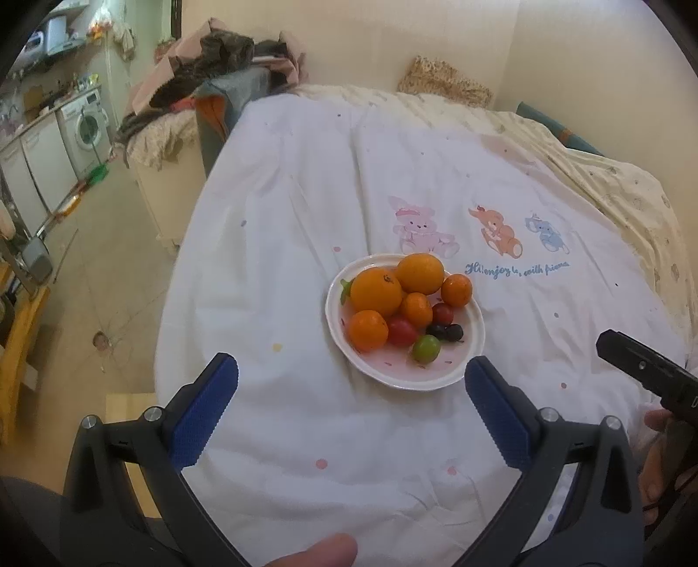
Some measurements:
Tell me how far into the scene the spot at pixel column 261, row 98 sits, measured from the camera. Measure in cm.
About 53.9 centimeters from the camera.

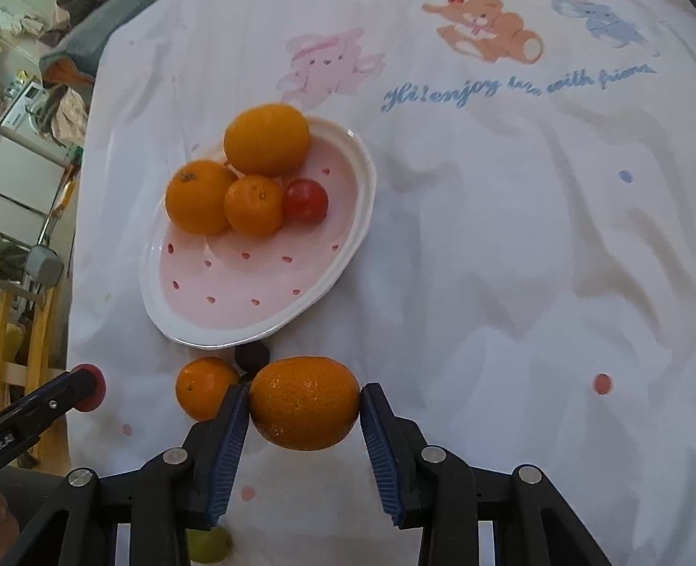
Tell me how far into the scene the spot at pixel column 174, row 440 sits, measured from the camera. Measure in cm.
About 19.2 centimeters from the camera.

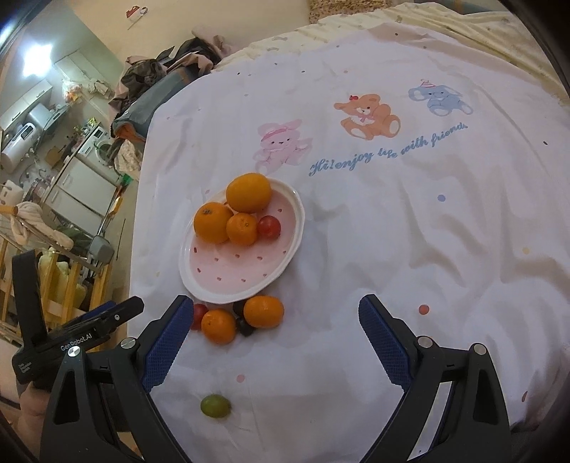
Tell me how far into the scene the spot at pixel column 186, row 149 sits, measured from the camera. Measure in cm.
About 48.8 centimeters from the camera.

